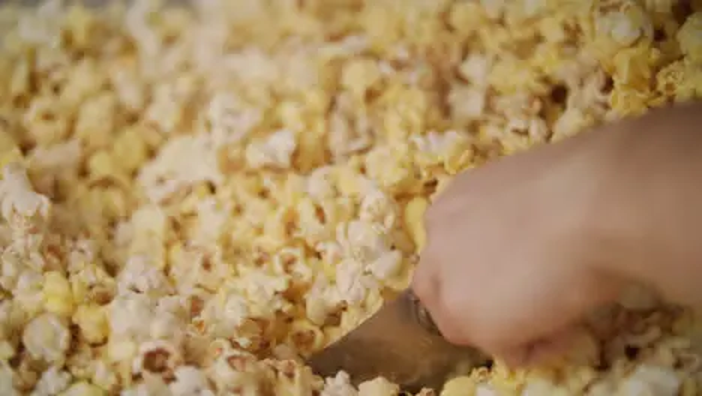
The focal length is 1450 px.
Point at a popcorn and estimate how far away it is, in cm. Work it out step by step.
Location: (47, 338)
Opposite edges: (36, 317), (59, 362)
Size in pixels = √((59 − 36)² + (362 − 317)²) = 51 px
Actual size ≈ 2.0 cm
Depth = focal length × actual size / size in pixels = 1450 × 2.0 / 51 = 56.9 cm
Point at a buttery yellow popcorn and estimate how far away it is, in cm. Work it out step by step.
Location: (57, 294)
Opposite edges: (50, 272), (65, 315)
Size in pixels = √((65 − 50)² + (315 − 272)²) = 46 px
Actual size ≈ 1.8 cm
Depth = focal length × actual size / size in pixels = 1450 × 1.8 / 46 = 56.7 cm
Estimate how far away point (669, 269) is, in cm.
46.2
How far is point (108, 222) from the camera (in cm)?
63.2
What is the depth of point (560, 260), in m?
0.478
